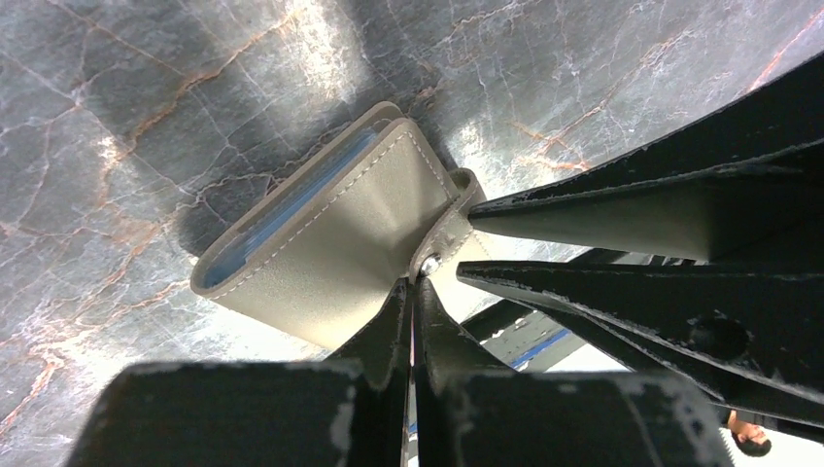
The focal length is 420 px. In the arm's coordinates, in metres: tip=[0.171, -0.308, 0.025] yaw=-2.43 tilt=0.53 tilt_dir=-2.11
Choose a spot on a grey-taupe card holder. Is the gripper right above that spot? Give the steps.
Grey-taupe card holder: pixel (364, 214)
Spot straight below the gripper: (387, 251)
Offset right in the picture: about -0.015 m
Offset up in the picture: about 0.036 m
Picture right, in the arm's axes = (cos(yaw), sin(yaw)) = (cos(-2.43), sin(-2.43)) = (-0.757, -0.653)
Picture up, in the arm's axes = (-sin(yaw), cos(yaw)) = (0.653, -0.757)
Move = offset right * picture right + offset up * picture up = -0.015 * (-0.757, -0.653) + 0.036 * (0.653, -0.757) = (0.035, -0.017) m
Goal = tip + move = (0.171, -0.308) + (0.035, -0.017) = (0.206, -0.325) m
Length of the move = sqrt(0.035^2 + (-0.017)^2) = 0.039 m
Lined up (within 0.02 m)? 0.039 >= 0.02, so no
